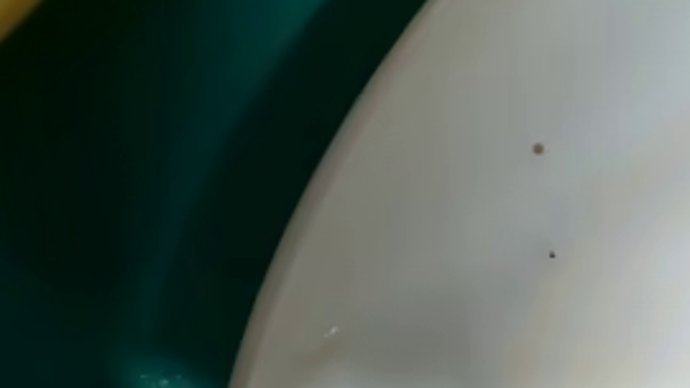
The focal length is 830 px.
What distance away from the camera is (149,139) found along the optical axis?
0.293ft

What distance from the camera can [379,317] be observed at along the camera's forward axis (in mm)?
93

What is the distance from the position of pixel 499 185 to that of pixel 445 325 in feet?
0.056

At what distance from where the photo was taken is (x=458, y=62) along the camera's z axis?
0.089 metres

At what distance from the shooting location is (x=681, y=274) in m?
0.101

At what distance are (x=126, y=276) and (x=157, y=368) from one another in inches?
0.48

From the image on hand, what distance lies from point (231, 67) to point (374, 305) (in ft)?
0.099

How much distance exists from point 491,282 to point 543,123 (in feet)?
0.061

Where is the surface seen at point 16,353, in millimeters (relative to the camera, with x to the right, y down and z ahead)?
(-38, 18, 93)

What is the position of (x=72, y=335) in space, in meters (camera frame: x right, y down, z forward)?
(-0.031, 0.016, 0.094)

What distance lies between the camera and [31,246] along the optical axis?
0.090 meters

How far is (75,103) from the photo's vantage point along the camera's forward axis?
87 mm

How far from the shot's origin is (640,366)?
0.340 ft

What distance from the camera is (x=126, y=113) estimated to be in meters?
0.088

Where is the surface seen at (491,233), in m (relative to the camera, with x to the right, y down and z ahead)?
(0.016, 0.005, 0.094)

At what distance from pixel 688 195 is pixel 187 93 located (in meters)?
0.059

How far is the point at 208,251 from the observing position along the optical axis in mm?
94
